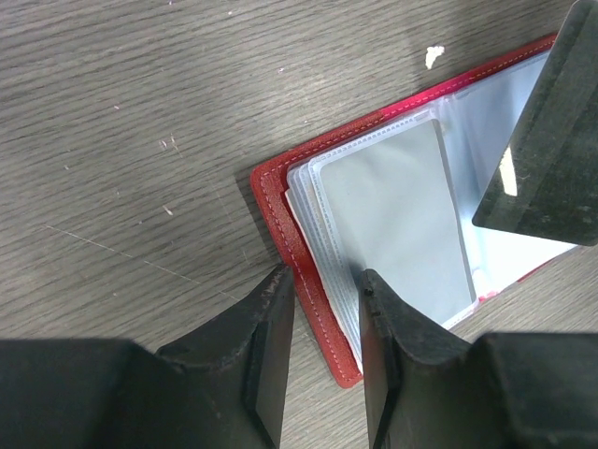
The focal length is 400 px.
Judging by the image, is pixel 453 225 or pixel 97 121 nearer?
pixel 97 121

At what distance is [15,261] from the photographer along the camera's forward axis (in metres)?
0.129

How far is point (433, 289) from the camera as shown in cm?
16.9

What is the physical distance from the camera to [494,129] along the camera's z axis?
164mm

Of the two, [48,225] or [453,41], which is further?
[453,41]

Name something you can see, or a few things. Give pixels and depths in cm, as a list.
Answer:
- black credit card [589,123]: 12.5 cm

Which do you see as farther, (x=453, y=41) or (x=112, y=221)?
(x=453, y=41)

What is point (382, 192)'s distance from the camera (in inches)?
5.93

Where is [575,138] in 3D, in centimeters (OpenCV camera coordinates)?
(9.3, -2.9, 12.9)

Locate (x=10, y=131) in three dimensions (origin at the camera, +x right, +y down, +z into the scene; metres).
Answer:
(-0.082, -0.027, 0.121)

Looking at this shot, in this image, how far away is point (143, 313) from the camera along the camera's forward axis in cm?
14.4

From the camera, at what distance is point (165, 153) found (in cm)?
13.5

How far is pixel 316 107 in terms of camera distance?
0.480 ft

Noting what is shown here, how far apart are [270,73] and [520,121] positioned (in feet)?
0.283

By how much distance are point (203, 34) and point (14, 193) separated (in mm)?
74

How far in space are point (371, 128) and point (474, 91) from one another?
47 millimetres

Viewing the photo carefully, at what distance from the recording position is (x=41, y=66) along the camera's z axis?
120mm
